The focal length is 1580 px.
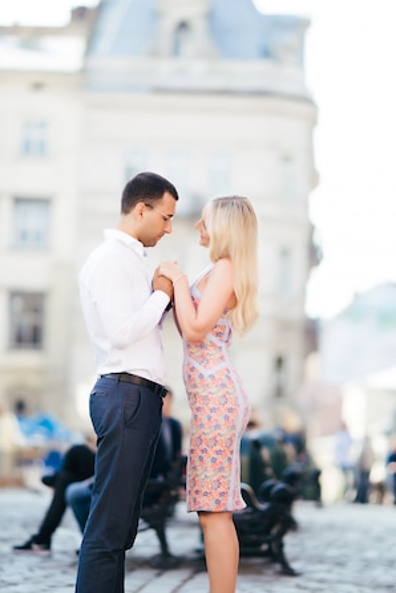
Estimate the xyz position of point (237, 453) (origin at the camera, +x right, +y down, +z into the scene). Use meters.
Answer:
(0.17, 0.66, 6.68)

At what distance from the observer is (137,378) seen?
253 inches

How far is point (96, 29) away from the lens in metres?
55.8

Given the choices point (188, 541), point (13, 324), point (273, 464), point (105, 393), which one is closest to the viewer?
point (105, 393)

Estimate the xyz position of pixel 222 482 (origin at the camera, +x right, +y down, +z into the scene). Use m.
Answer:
(0.10, 0.77, 6.59)

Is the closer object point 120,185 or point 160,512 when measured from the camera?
point 160,512

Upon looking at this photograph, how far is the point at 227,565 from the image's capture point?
6.52 m

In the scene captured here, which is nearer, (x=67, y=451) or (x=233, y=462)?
(x=233, y=462)

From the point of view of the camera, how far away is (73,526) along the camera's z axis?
676 inches

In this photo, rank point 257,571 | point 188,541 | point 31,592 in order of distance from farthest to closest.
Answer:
point 188,541 > point 257,571 > point 31,592

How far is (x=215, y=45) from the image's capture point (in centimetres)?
5339

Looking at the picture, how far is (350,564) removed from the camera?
13.0m

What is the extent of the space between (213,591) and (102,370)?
1.01 m

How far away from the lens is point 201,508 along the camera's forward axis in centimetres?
658

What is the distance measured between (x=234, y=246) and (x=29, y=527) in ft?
35.0

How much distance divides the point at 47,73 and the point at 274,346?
11806 mm

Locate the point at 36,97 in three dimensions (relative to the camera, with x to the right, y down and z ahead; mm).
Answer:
(-5401, -6668, 52882)

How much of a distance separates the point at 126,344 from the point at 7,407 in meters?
44.6

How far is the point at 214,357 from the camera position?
6.67m

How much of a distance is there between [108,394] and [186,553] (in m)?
7.28

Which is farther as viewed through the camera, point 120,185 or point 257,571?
point 120,185

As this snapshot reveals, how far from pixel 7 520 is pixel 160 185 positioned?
1211cm

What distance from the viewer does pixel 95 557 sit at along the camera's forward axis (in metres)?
6.36
